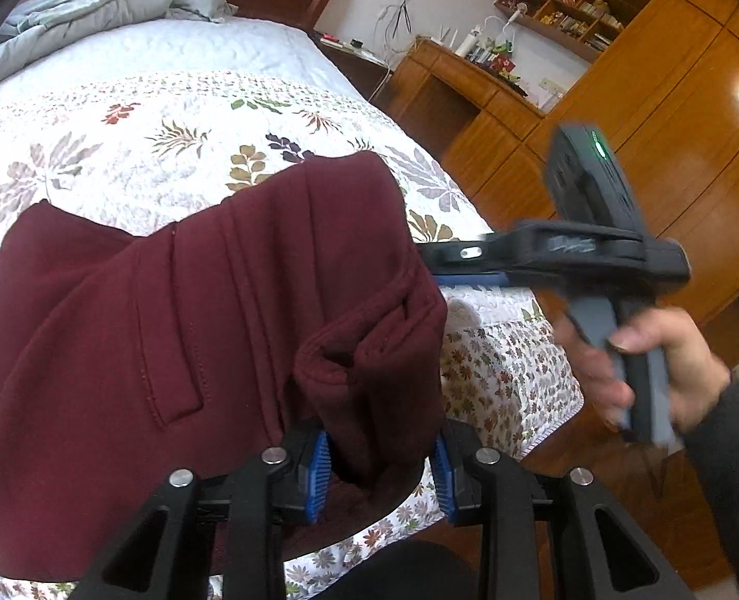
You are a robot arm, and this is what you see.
How far away from the viewer does the spot at x=460, y=114 sit?

158.8 centimeters

How far from the spot at x=220, y=265 is the spot at x=184, y=421?

7.1 centimeters

Relative to the camera, is the spot at x=474, y=87 nearer than the spot at x=632, y=236?

nope

How much distance separates the camera from the spot at x=520, y=325?

35.6 centimeters

